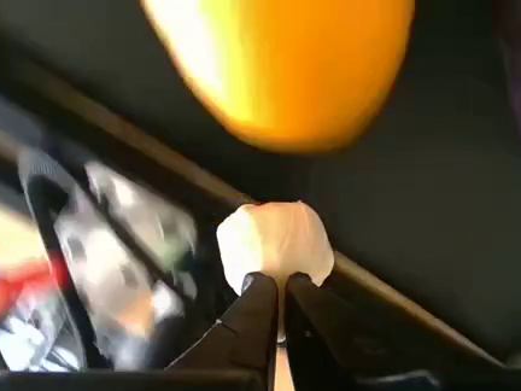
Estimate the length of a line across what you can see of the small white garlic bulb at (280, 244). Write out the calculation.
Real span ≈ 3.4 cm
Edges: (220, 251), (328, 240)
Span in pixels = √((328 − 220)² + (251 − 240)²) = 109 px
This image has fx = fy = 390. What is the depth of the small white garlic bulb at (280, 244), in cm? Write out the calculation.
Depth = focal length × real span ÷ span in pixels = 390 × 3.4 ÷ 109 = 12.2 cm
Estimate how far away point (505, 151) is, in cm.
14.3
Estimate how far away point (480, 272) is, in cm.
19.7
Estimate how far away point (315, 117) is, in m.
0.089
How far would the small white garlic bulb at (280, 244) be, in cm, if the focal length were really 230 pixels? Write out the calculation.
Depth = focal length × real span ÷ span in pixels = 230 × 3.4 ÷ 109 = 7.2 cm
